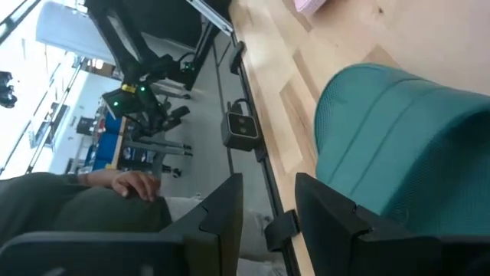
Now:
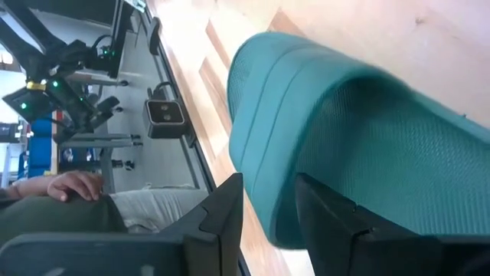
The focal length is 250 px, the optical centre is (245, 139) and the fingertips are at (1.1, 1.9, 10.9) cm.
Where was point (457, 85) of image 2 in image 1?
out of view
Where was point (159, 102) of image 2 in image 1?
[238, 115]
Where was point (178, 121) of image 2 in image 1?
[252, 135]
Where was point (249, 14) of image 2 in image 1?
[343, 46]
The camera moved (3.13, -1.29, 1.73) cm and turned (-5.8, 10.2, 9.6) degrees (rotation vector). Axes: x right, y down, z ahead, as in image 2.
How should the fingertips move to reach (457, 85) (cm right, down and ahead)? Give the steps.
In image 1: out of view, so can't triangulate
Estimated depth ≈ 11.4 cm
Right of the camera = (x - centre x) × depth / focal length = (457 - 245) × 11.4 / 250 = 9.7 cm
Down from the camera = (y - centre y) × depth / focal length = (85 - 139) × 11.4 / 250 = -2.5 cm
Offset = (right, down, depth) - fingertips = (9.7, -2.5, 11.4) - (1.1, 1.9, 10.9) = (8.6, -4.4, 0.5) cm
Is that point where the fingertips would close? no
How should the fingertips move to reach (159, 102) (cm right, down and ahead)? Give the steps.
In image 1: (238, 115)
Lens distortion: small
With the camera's turn undone = (238, 115) rotated by (5.8, -10.2, -9.6) degrees = (186, 94)
Parallax in x = 186 - 159 = 27 px
Pixels from centre = 186 - 245 = -59 px
Depth = (focal length × move right - pixels from centre × move ahead) / parallax = (250 × 3.13 - (-59) × 1.73) / 27 = (782.5 - (-102.07)) / 27 = 884.57 / 27 = 32.8 cm
Right of the camera = (x - centre x) × depth / focal length = (159 - 245) × 32.8 / 250 = -11.3 cm
Down from the camera = (y - centre y) × depth / focal length = (102 - 139) × 32.8 / 250 = -4.9 cm
Offset = (right, down, depth) - fingertips = (-11.3, -4.9, 32.8) - (1.1, 1.9, 10.9) = (-12.4, -6.8, 21.9) cm
Is that point where the fingertips would close? no
